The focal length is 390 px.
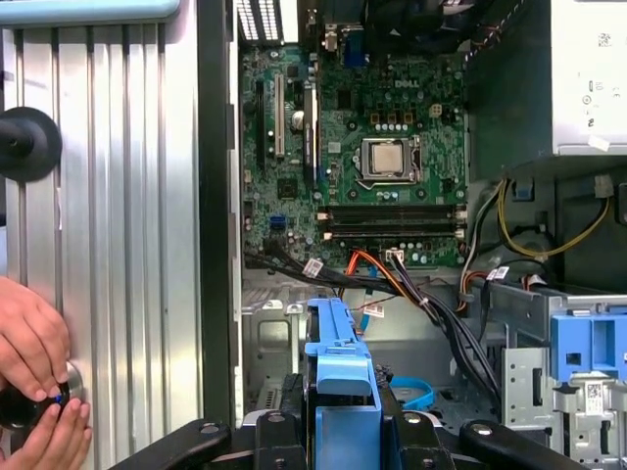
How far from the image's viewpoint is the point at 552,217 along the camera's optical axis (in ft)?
1.428

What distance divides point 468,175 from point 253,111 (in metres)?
0.248

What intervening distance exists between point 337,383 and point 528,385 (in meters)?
0.222

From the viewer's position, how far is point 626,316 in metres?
0.276

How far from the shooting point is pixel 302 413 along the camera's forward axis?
0.129 m

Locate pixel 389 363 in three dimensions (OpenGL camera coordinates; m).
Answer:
(0.088, -0.141, -0.443)

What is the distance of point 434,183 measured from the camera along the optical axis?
42.5 cm

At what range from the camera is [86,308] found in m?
0.440

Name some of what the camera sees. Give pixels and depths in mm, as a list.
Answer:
- blue bracket (338, 387): 130 mm

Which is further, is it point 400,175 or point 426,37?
point 400,175

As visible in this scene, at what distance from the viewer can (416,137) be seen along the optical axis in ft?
1.376

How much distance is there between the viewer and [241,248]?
1.354 ft

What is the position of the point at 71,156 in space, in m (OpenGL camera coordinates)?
(-0.274, 0.096, -0.437)

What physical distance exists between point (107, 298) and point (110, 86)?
0.240m

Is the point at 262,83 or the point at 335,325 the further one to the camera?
the point at 262,83

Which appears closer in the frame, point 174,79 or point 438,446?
point 438,446

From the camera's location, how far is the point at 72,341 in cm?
44.0

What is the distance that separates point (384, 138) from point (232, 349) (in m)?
0.274
